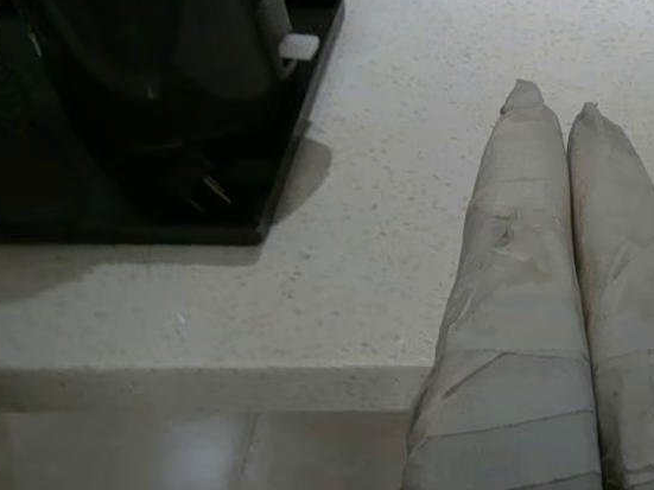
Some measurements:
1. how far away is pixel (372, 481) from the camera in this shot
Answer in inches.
47.6
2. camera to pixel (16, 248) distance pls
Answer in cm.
43.0
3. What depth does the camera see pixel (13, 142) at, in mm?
485
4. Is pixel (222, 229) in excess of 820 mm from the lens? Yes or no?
No.
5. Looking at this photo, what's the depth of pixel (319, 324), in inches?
14.2
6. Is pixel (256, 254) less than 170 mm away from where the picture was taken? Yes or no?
No.
